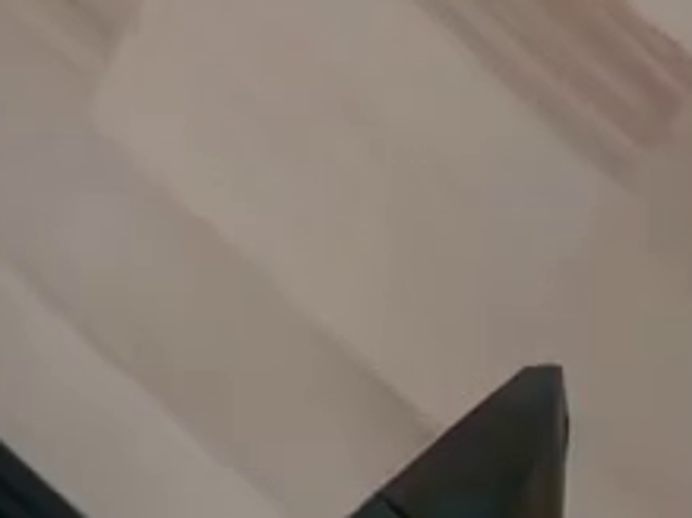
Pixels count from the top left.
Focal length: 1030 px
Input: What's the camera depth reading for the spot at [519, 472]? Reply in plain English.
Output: Measured from the camera, the spot at [519, 472] is 0.078 metres away.
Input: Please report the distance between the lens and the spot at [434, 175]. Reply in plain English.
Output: The camera depth at the spot at [434, 175] is 0.198 metres.
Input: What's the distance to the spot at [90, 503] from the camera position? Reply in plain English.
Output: The picture puts the spot at [90, 503] at a depth of 0.273 metres.
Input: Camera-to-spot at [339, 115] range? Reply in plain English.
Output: The distance between the lens and the spot at [339, 115] is 0.205 metres.
